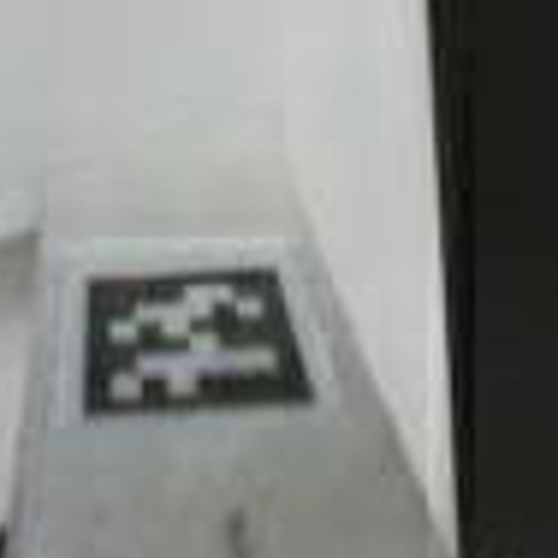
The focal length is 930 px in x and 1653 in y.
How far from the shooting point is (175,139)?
12.0 cm

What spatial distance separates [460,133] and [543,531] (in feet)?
0.14

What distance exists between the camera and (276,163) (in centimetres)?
12.3

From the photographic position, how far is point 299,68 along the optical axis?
12.2 cm

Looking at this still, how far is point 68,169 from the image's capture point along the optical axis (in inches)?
4.64

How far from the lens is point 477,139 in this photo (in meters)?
0.16

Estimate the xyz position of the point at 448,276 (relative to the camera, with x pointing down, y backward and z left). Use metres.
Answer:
(-0.001, -0.163, -0.028)

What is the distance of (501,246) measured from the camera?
0.537 ft

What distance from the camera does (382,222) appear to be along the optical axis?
0.419 ft

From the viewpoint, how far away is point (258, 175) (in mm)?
123

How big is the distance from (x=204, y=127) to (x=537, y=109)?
0.07 m

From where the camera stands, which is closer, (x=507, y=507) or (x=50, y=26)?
(x=50, y=26)

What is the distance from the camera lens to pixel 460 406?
0.549ft

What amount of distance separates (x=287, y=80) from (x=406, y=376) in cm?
2.9

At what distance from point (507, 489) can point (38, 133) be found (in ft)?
0.31

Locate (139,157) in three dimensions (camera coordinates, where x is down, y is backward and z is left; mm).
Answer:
(-9, -119, 18)

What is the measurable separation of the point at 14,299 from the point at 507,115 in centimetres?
8.2

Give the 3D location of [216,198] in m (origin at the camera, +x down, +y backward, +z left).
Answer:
(-0.006, -0.122, 0.008)
